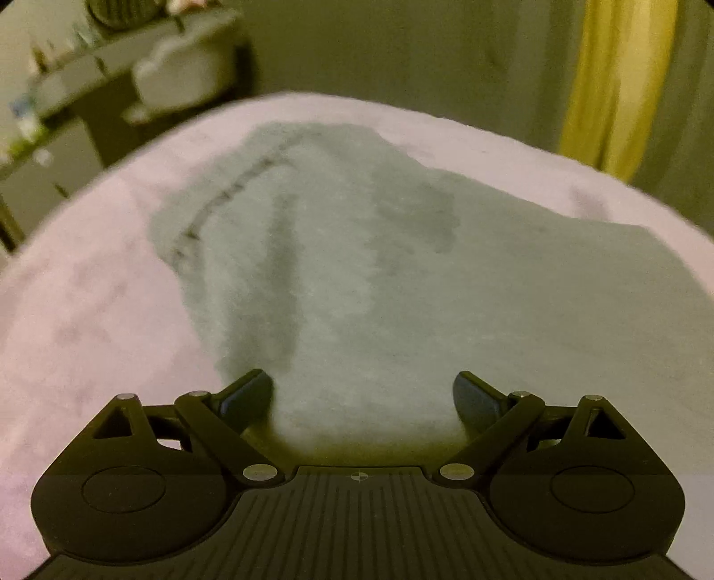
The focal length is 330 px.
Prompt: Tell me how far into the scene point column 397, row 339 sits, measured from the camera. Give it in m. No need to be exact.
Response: About 0.15 m

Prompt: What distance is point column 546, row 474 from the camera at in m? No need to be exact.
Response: About 0.05 m

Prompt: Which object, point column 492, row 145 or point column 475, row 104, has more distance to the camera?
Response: Point column 475, row 104

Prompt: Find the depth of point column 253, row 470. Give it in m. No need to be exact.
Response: About 0.06 m

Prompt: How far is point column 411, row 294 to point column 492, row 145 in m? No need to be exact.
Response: About 0.27 m

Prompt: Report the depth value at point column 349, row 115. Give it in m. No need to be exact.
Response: About 0.37 m

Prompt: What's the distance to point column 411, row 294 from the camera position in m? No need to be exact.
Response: About 0.16 m

